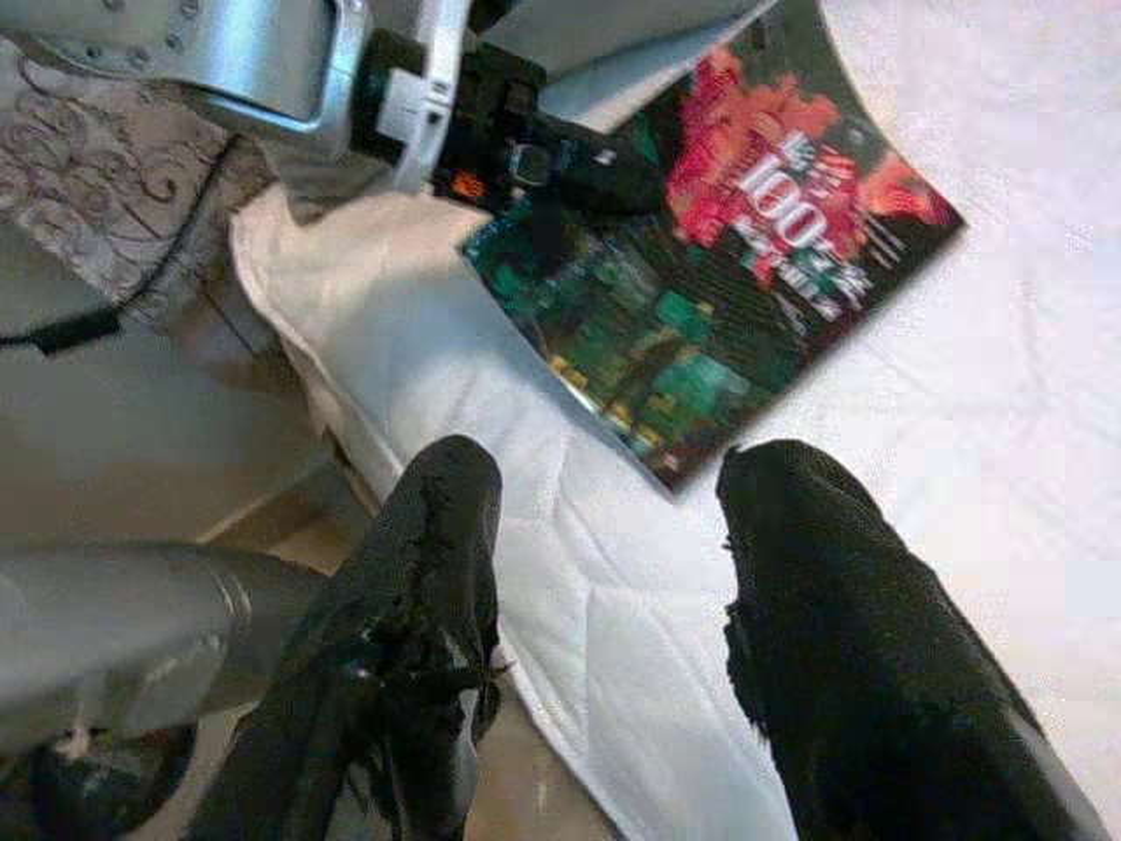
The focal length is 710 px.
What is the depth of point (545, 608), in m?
0.283
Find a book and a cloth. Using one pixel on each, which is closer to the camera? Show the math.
Book: at (678, 316), depth ≈ 30.7 cm
Cloth: at (971, 403), depth ≈ 27.3 cm
Comparison: 27.3 < 30.7
Closer: cloth
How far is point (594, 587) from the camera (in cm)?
27.3
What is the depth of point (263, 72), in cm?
23.1
